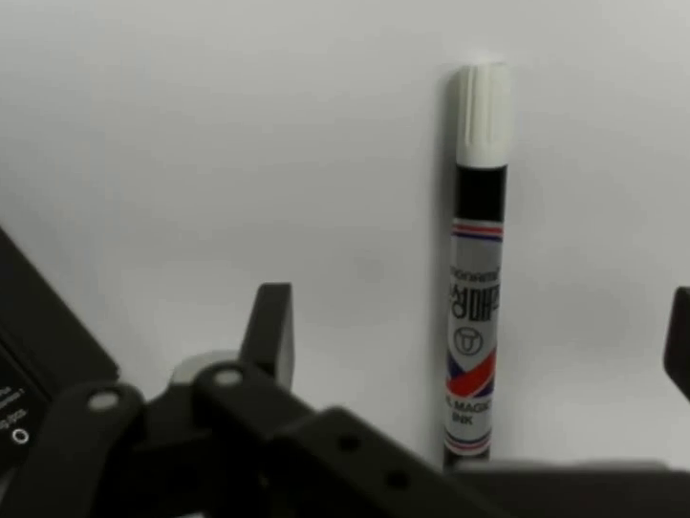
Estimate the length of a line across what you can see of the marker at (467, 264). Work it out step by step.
Actual size ≈ 1.4 cm
Edges: (451, 263), (499, 266)
Size in pixels = sqrt((499 - 451)^2 + (266 - 263)^2) = 48 px
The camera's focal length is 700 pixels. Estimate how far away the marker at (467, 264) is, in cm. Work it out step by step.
Depth = focal length * actual size / size in pixels = 700 * 1.4 / 48 = 20.4 cm
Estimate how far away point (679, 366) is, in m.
0.155
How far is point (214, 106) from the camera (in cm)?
21.3
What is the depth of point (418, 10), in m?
0.199
